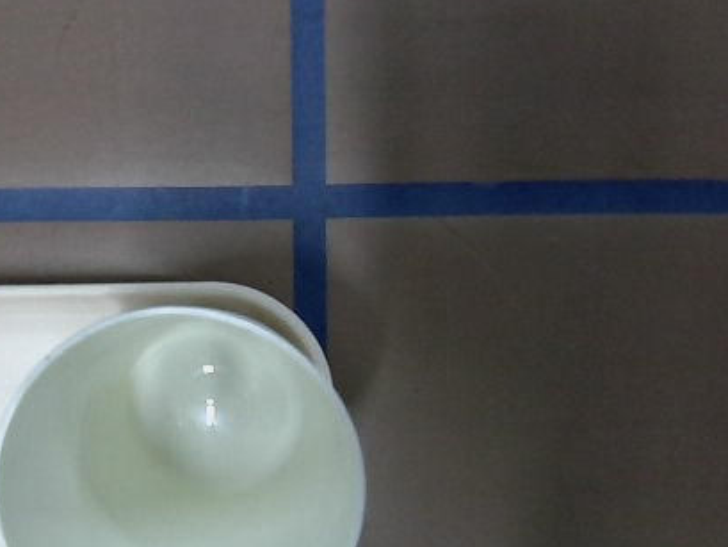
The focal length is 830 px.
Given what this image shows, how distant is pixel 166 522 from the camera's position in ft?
0.74

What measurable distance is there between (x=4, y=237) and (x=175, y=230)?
0.168 feet

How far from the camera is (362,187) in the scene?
0.25 metres

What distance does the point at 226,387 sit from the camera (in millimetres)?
245

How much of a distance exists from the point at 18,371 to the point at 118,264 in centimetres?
4.4

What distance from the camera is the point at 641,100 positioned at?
25.2cm

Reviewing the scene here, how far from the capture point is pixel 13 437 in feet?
0.58

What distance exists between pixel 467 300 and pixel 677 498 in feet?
0.30

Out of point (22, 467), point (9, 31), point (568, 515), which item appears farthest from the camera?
point (568, 515)

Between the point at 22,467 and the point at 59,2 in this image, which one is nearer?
the point at 22,467

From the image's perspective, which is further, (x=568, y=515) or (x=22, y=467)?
(x=568, y=515)

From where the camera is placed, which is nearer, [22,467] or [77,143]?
[22,467]

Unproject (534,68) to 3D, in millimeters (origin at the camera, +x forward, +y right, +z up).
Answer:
(249, 49, 59)

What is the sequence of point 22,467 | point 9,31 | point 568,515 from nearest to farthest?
1. point 22,467
2. point 9,31
3. point 568,515

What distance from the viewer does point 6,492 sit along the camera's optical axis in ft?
0.57

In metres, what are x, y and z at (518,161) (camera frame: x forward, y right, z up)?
(0.250, 0.045, 0.033)

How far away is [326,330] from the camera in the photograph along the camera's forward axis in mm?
250

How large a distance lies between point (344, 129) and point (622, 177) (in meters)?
0.08

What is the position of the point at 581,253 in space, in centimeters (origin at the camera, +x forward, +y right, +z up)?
(25.4, 6.4, 0.6)

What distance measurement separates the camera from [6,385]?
241mm

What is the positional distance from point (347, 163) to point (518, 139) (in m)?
0.05

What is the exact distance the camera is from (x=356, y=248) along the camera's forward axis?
0.815 feet
